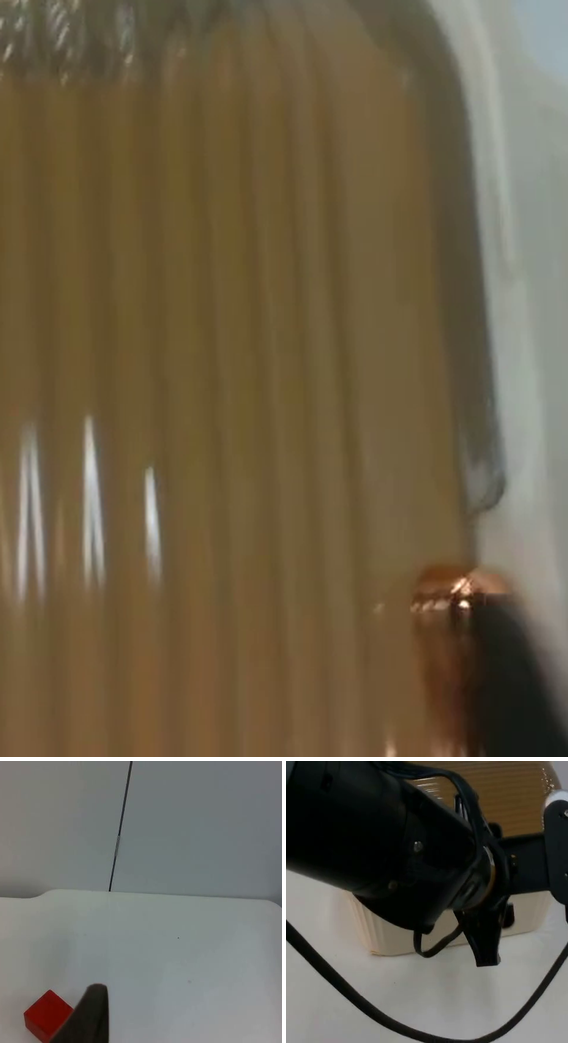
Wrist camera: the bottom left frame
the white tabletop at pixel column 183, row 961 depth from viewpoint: 64.7 cm
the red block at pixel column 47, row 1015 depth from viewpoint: 48.5 cm
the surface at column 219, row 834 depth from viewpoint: 65.2 cm
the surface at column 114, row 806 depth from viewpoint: 58.0 cm
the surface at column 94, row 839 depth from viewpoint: 62.7 cm
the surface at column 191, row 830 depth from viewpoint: 63.5 cm
